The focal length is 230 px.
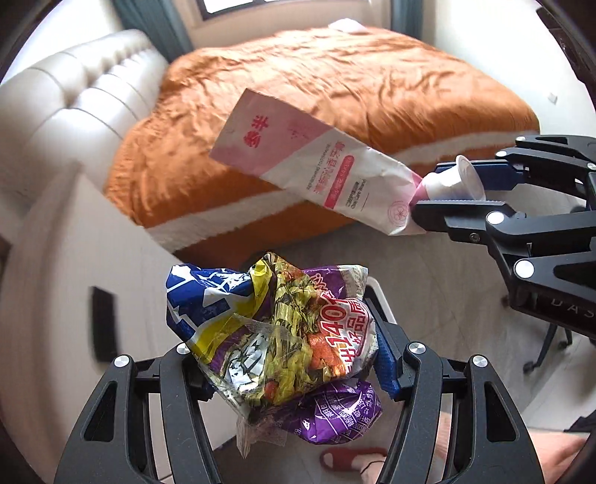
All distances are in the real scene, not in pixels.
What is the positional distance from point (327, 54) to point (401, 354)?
1239mm

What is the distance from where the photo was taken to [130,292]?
213 mm

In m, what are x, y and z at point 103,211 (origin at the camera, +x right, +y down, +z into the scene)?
(-0.233, -0.046, 0.198)

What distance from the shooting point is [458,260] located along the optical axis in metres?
0.817

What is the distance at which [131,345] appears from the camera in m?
0.176

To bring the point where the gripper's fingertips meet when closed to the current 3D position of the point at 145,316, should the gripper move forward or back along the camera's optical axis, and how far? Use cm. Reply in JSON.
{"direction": "forward", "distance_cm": 9.3}

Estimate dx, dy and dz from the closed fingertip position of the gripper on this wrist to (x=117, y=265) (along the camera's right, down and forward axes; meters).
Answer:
(-0.207, -0.016, 0.072)

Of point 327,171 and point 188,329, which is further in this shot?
point 327,171

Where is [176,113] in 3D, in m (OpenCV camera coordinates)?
(-0.457, -0.511, 0.664)

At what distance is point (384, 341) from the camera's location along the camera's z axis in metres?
0.081

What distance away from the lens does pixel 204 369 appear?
0.064 m

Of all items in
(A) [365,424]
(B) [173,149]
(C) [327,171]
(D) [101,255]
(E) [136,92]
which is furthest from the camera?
(E) [136,92]

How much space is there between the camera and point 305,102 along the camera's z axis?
562 millimetres

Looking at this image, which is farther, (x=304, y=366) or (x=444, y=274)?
(x=444, y=274)

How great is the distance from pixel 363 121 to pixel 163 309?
23.35 inches

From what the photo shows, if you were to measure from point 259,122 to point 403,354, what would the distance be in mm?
133

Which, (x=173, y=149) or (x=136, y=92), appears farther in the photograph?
(x=136, y=92)

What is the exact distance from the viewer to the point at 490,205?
0.071 meters

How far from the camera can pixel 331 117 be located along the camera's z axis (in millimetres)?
520

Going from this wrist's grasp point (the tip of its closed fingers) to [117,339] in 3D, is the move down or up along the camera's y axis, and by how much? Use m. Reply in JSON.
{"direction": "down", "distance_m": 0.053}

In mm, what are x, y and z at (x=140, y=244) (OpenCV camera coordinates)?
(-224, -7, 272)

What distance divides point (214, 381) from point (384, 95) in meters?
0.779

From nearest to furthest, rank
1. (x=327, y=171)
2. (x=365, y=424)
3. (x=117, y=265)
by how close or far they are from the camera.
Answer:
(x=365, y=424), (x=327, y=171), (x=117, y=265)

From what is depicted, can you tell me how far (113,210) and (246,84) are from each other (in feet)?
2.464

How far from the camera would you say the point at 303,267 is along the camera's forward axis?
90.7cm

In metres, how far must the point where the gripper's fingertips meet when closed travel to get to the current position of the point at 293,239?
0.669
